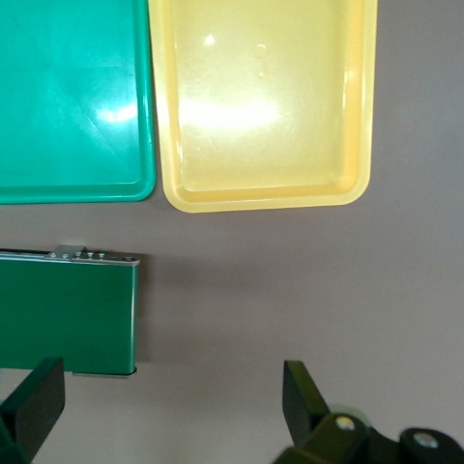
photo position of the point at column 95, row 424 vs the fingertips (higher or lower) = lower
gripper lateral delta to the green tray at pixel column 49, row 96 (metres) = left: 0.18
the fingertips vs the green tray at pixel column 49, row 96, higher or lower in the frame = lower
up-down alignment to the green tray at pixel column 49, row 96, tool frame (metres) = up: 0.20
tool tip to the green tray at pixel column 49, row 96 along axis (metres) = 0.34
